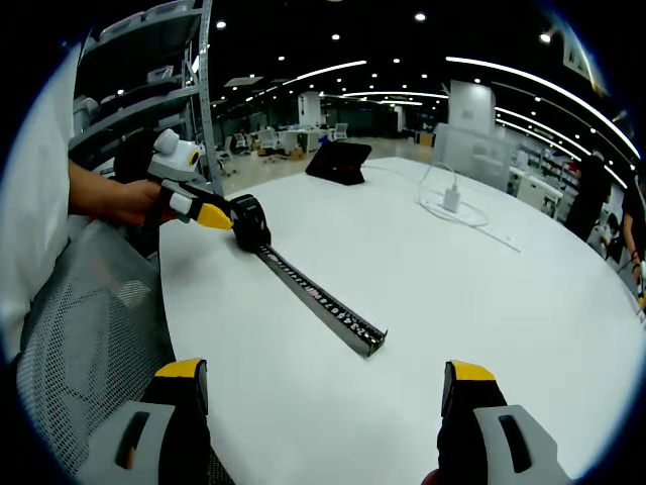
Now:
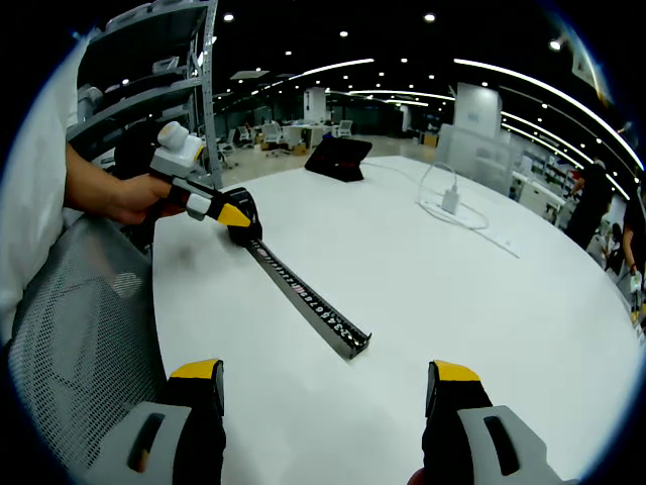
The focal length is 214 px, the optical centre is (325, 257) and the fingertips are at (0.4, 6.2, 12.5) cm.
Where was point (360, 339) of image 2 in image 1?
[377, 336]
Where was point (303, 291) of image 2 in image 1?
[317, 294]
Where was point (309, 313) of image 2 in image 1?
[324, 314]
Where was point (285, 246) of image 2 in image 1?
[294, 250]
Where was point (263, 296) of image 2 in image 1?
[275, 299]
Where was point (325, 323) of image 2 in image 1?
[341, 323]
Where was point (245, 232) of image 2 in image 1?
[252, 238]
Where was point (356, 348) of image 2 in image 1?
[374, 345]
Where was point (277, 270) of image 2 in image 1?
[289, 274]
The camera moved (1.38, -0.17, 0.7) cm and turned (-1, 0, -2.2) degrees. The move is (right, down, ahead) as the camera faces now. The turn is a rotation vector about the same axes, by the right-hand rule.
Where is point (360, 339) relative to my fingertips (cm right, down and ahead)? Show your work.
Same point in image 1: (377, 336)
Lens distortion: small
With the camera's turn undone = (377, 336) rotated by (1, 0, 2.2) degrees = (374, 334)
Parallax in x = 374 - 360 = 14 px
Pixels from centre = 374 - 325 = 49 px
Depth = (focal length · move right - pixels from centre · move ahead) / parallax = (214 · 1.38 - 49 · 0.7) / 14 = (295.32 - 34.3) / 14 = 261.02 / 14 = 18.6 cm
Right of the camera ≈ 3.3 cm
Down from the camera ≈ 7.6 cm
From the fingertips = (right, down, depth) - fingertips = (3.3, 7.6, 18.6) - (0.4, 6.2, 12.5) = (2.9, 1.4, 6.1) cm
Would closing now pinch that exact spot? no
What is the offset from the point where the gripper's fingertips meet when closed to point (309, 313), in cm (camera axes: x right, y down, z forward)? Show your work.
Same point in image 1: (324, 314)
Lens distortion: small
With the camera's turn undone = (324, 314) rotated by (1, 0, 2.2) degrees = (322, 310)
Parallax in x = 322 - 309 = 13 px
Pixels from centre = 322 - 325 = -3 px
Depth = (focal length · move right - pixels from centre · move ahead) / parallax = (214 · 1.38 - (-3) · 0.7) / 13 = (295.32 - (-2.1)) / 13 = 297.42 / 13 = 22.9 cm
Right of the camera ≈ -1.8 cm
Down from the camera ≈ 6.1 cm
From the fingertips = (right, down, depth) - fingertips = (-1.8, 6.1, 22.9) - (0.4, 6.2, 12.5) = (-2.2, -0.1, 10.4) cm
Would closing now pinch that exact spot? no
